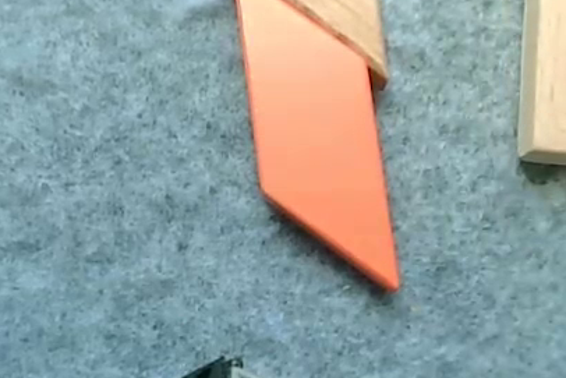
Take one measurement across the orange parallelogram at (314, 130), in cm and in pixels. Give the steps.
Real size ≈ 2.5 cm
Opposite edges: (254, 139), (376, 121)
Apparent size = √((376 - 254)² + (139 - 121)²) = 123 px
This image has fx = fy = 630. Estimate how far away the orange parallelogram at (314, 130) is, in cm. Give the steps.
Depth = focal length · real size / apparent size = 630 · 2.5 / 123 = 12.8 cm
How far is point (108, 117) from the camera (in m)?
0.138
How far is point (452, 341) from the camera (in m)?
0.134
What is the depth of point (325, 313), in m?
0.135
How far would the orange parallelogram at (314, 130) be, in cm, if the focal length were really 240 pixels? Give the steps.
Depth = focal length · real size / apparent size = 240 · 2.5 / 123 = 4.9 cm
